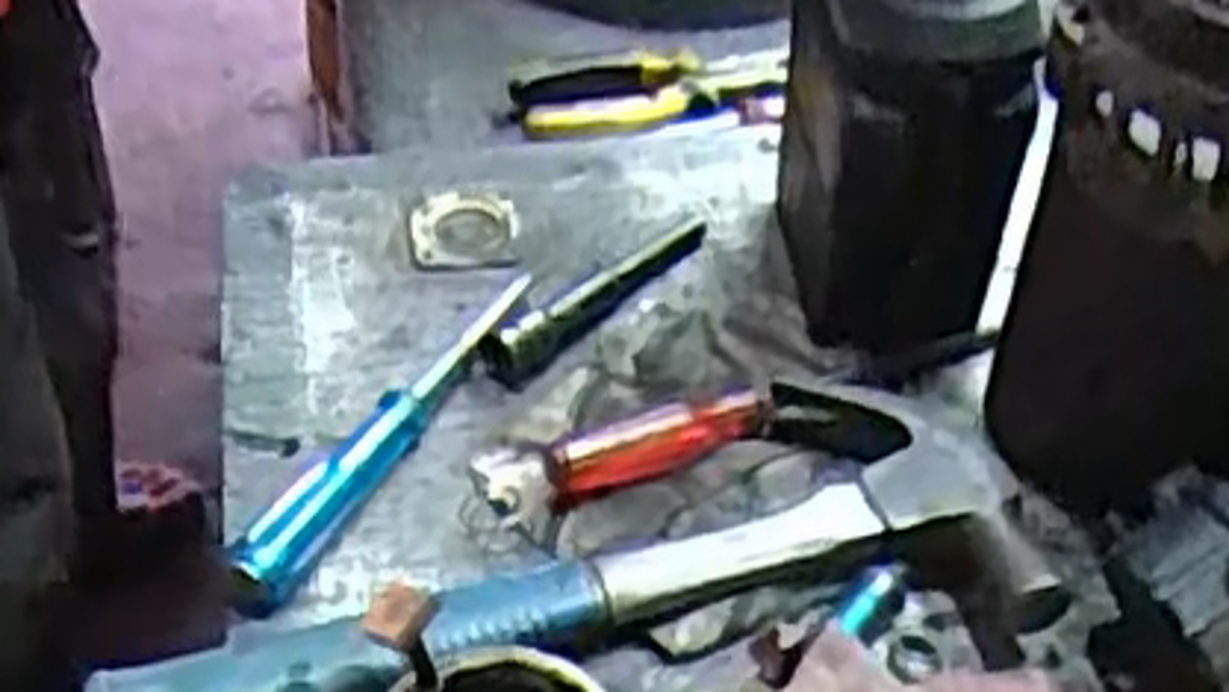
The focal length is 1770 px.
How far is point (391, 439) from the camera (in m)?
0.668
